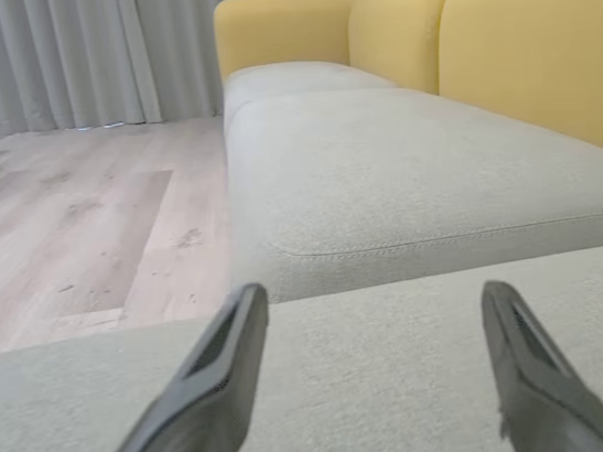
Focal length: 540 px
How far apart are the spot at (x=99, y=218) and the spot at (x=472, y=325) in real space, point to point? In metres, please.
My estimate is 1.661 metres.
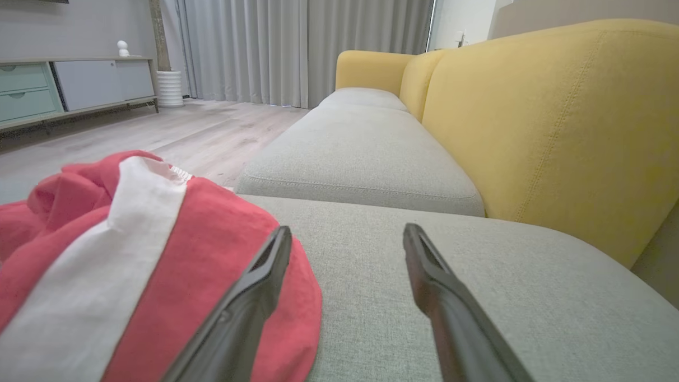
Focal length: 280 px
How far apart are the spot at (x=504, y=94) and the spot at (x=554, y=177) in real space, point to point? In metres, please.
My estimate is 0.244 metres.
